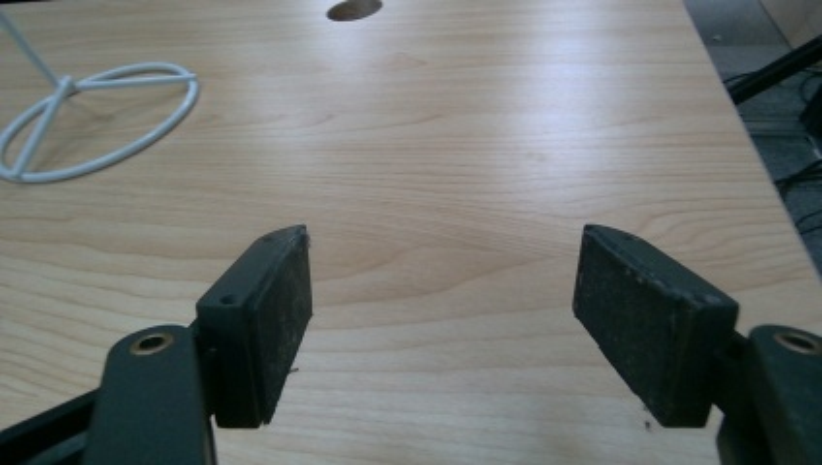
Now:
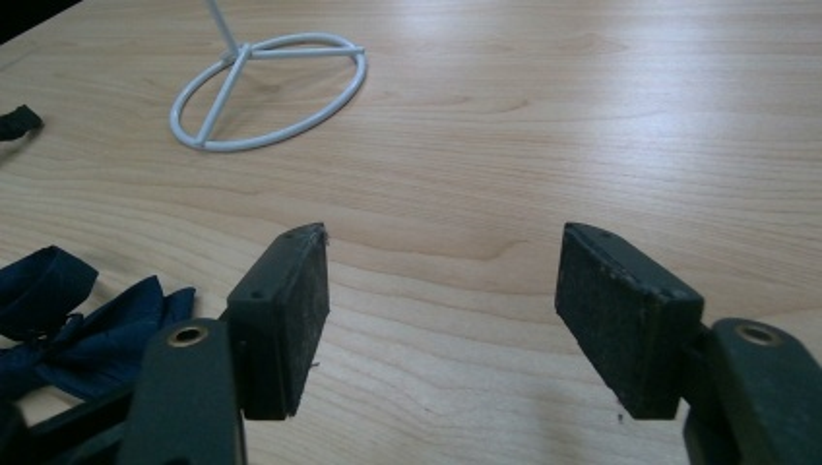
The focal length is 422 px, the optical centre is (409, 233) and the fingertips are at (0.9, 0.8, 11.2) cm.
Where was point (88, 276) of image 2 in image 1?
out of view
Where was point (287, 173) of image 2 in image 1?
[104, 198]
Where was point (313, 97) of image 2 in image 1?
[143, 124]
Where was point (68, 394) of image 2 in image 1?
out of view
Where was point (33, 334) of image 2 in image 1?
out of view
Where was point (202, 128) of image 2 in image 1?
[18, 161]
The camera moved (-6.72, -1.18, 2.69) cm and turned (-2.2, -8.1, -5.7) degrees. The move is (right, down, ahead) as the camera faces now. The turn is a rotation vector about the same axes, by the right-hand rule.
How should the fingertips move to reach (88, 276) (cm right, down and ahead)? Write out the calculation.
Match in image 1: out of view, so can't triangulate
Depth by eye ≈ 17.6 cm
Right of the camera = (x − centre x) × depth ÷ focal length = (88 − 409) × 17.6 ÷ 422 = -13.4 cm
Down from the camera = (y − centre y) × depth ÷ focal length = (276 − 233) × 17.6 ÷ 422 = 1.8 cm
Offset = (right, down, depth) − fingertips = (-13.4, 1.8, 17.6) − (0.9, 0.8, 11.2) = (-14.3, 1.0, 6.4) cm
Between the fingers? no
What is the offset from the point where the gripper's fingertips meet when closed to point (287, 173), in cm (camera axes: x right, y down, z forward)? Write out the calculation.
Match in image 1: (104, 198)
Lens distortion: small
Corrected for the turn = (104, 198) rotated by (2.2, 8.1, 5.7) degrees = (191, 160)
Disparity in x = 191 − 287 = -96 px
Pixels from centre = 191 − 409 = -218 px
Depth = (focal length × move right − pixels from centre × move ahead) ÷ disparity = (422 × (-6.72) − (-218) × 2.69) ÷ (-96) = (-2835.84 − (-586.42)) ÷ (-96) = -2249.42 ÷ (-96) = 23.4 cm
Right of the camera = (x − centre x) × depth ÷ focal length = (287 − 409) × 23.4 ÷ 422 = -6.8 cm
Down from the camera = (y − centre y) × depth ÷ focal length = (173 − 233) × 23.4 ÷ 422 = -3.3 cm
Offset = (right, down, depth) − fingertips = (-6.8, -3.3, 23.4) − (0.9, 0.8, 11.2) = (-7.7, -4.1, 12.2) cm
Between the fingers? no
